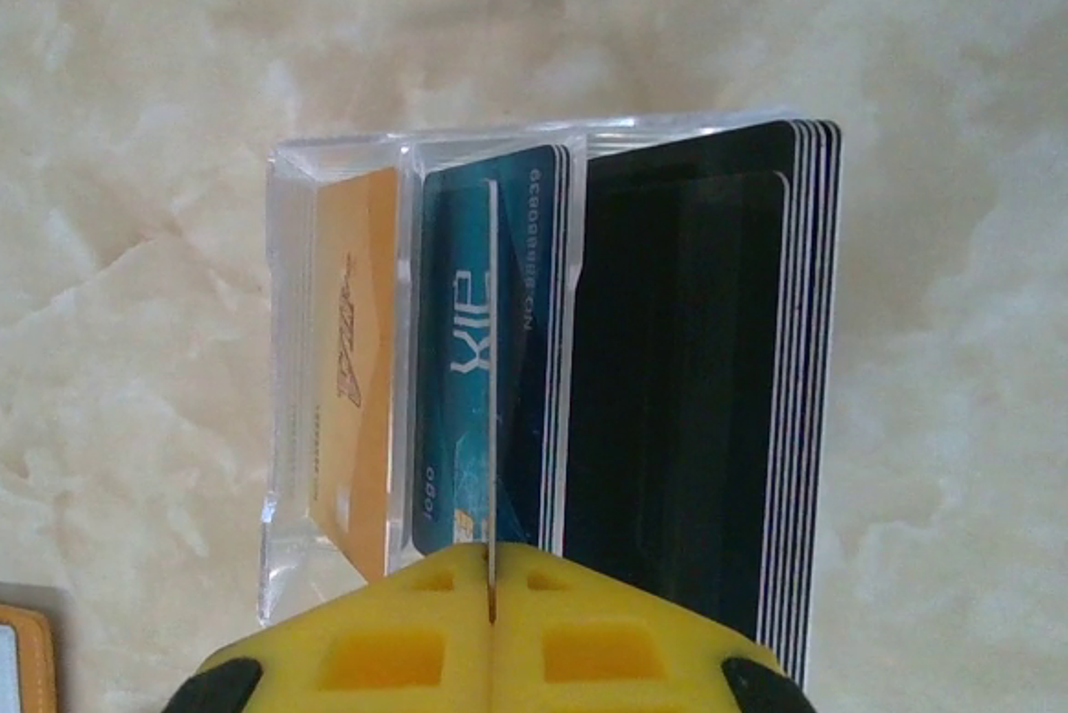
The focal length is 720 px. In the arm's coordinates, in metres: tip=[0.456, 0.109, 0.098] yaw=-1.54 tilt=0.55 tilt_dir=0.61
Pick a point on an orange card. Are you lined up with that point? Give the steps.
Orange card: pixel (354, 358)
Going straight down, the gripper lands at: (538, 522)
Error right in the picture ≈ -0.047 m
Error up in the picture ≈ 0.024 m
Picture right, in the arm's axes = (cos(yaw), sin(yaw)) = (cos(-1.54), sin(-1.54)) = (0.031, -1.000)
Picture up, in the arm's axes = (-sin(yaw), cos(yaw)) = (1.000, 0.031)
Move = error right × picture right + error up × picture up = -0.047 × (0.031, -1.000) + 0.024 × (1.000, 0.031) = (0.023, 0.048) m
Goal = tip + move = (0.456, 0.109) + (0.023, 0.048) = (0.479, 0.157) m
Length of the move = √(0.023² + 0.048²) = 0.053 m
Lined up (within 0.02 m)? 0.053 ≥ 0.02, so no
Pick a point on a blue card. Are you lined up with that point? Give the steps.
Blue card: pixel (455, 340)
Going straight down, the gripper lands at: (538, 522)
Error right in the picture ≈ -0.022 m
Error up in the picture ≈ 0.029 m
Picture right, in the arm's axes = (cos(yaw), sin(yaw)) = (cos(-1.54), sin(-1.54)) = (0.031, -1.000)
Picture up, in the arm's axes = (-sin(yaw), cos(yaw)) = (1.000, 0.031)
Move = error right × picture right + error up × picture up = -0.022 × (0.031, -1.000) + 0.029 × (1.000, 0.031) = (0.028, 0.023) m
Goal = tip + move = (0.456, 0.109) + (0.028, 0.023) = (0.484, 0.132) m
Length of the move = √(0.028² + 0.023²) = 0.036 m
Lined up (within 0.02 m)? 0.036 ≥ 0.02, so no
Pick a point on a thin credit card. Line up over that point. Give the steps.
Thin credit card: pixel (458, 413)
Going straight down, the gripper lands at: (538, 522)
Error right in the picture ≈ -0.021 m
Error up in the picture ≈ 0.015 m
Picture right, in the arm's axes = (cos(yaw), sin(yaw)) = (cos(-1.54), sin(-1.54)) = (0.031, -1.000)
Picture up, in the arm's axes = (-sin(yaw), cos(yaw)) = (1.000, 0.031)
Move = error right × picture right + error up × picture up = -0.021 × (0.031, -1.000) + 0.015 × (1.000, 0.031) = (0.014, 0.021) m
Goal = tip + move = (0.456, 0.109) + (0.014, 0.021) = (0.470, 0.130) m
Length of the move = √(0.014² + 0.021²) = 0.025 m
Already lined up (within 0.02 m)? 0.025 ≥ 0.02, so no
